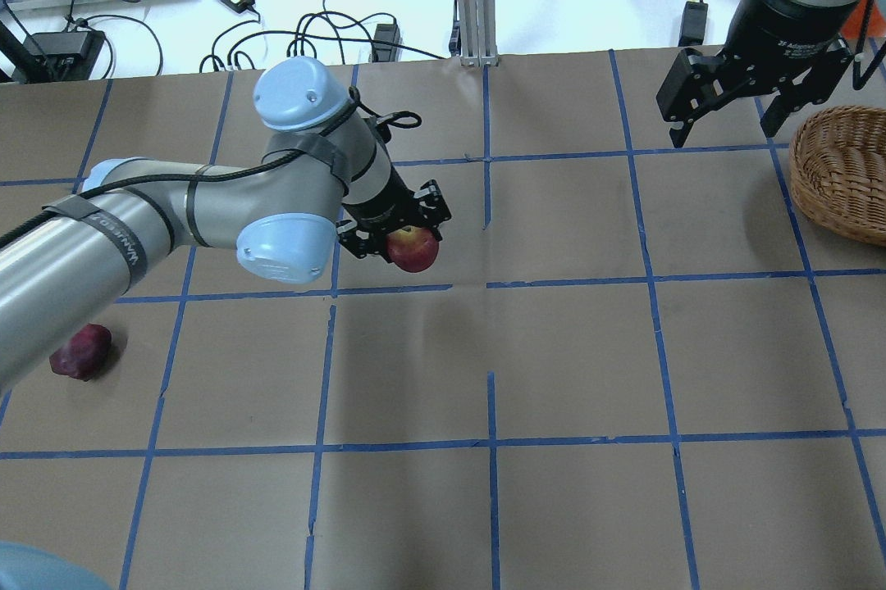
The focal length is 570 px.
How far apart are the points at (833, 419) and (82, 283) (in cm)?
86.2
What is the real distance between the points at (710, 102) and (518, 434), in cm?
48.7
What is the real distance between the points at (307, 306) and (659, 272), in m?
0.55
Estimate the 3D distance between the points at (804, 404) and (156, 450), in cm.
90.3
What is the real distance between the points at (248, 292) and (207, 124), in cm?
36.3
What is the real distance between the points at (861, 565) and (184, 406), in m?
0.92
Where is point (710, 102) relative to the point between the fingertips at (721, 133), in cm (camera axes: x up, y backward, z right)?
0.8, 6.8, -3.8
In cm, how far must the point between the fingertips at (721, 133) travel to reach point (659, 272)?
34.1
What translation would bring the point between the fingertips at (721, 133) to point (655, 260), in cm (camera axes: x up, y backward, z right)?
-10.6, -32.5, 3.8
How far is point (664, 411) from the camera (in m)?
0.79
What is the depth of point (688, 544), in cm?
72.2
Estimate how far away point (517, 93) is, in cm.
104.1
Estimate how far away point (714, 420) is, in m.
0.78
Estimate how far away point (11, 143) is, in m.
1.06
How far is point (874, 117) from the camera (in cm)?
90.6
